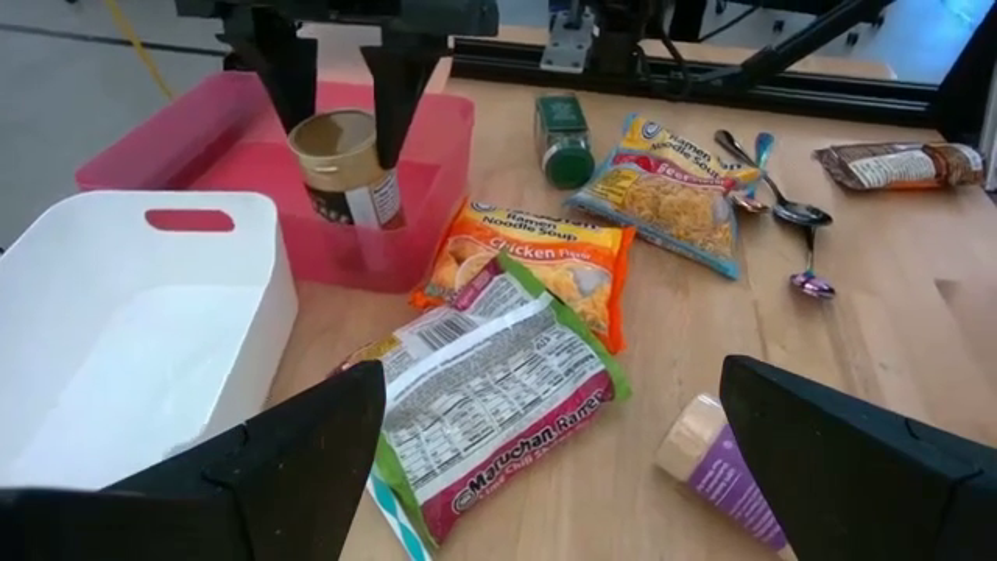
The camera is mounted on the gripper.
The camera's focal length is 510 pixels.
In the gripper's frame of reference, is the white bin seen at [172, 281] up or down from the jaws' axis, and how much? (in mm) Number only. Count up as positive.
-62

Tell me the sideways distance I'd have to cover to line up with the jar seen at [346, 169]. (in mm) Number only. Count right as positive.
-102

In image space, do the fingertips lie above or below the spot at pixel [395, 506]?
above

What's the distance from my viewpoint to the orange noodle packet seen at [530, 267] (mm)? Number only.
336

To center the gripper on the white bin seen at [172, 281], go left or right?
left

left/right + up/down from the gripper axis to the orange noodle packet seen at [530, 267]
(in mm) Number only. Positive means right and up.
[+8, -48]

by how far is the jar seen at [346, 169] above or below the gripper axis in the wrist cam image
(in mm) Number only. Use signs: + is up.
+19

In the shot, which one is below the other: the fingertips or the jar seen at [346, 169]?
the fingertips

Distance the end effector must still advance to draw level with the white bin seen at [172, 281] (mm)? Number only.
234

